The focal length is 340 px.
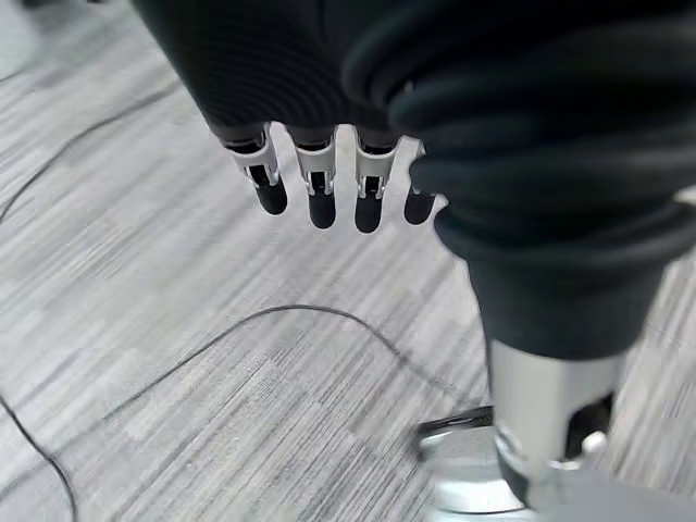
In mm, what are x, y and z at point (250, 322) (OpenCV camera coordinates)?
(-176, 70, 571)

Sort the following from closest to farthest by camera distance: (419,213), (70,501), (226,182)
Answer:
(419,213)
(70,501)
(226,182)

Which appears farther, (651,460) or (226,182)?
(226,182)

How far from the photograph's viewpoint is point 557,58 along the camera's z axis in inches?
1.53

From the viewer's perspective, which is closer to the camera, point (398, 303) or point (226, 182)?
point (398, 303)

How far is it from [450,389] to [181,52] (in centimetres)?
54.2

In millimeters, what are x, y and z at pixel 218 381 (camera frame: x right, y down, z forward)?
(-216, 158, 536)

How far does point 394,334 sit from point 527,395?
0.50 meters

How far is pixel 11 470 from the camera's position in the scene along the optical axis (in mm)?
481

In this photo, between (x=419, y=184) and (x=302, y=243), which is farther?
(x=302, y=243)

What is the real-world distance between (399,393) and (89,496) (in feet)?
1.52

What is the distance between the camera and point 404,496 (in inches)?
18.72

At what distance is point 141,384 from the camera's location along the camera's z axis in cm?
53.2

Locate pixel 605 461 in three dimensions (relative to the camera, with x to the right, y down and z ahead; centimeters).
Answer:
(35.9, 25.9, 48.3)

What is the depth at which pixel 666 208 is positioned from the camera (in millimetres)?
45

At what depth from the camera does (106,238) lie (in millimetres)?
627

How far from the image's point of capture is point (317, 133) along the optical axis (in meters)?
0.09

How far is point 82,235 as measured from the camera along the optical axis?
0.63m

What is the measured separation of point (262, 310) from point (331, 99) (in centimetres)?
53.8

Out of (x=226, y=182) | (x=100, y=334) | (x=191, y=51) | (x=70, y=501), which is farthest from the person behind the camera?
(x=226, y=182)

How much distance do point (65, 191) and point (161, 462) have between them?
0.55 meters

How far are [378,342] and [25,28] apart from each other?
1.23 m

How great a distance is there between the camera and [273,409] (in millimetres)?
520
